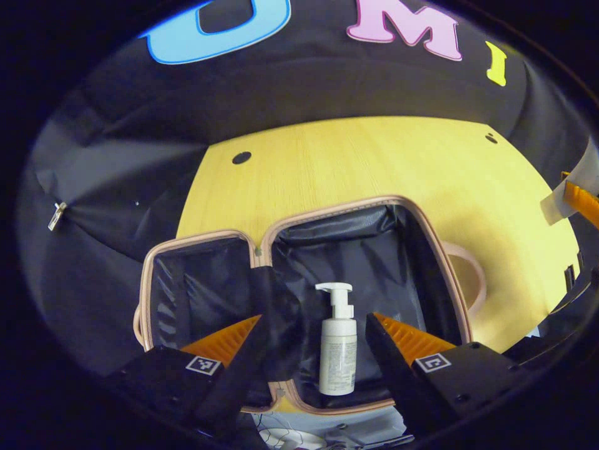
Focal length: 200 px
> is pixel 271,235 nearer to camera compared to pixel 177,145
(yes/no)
yes
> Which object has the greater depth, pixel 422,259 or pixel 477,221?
pixel 477,221
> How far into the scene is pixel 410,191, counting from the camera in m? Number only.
0.358
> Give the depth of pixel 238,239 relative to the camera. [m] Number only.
0.293
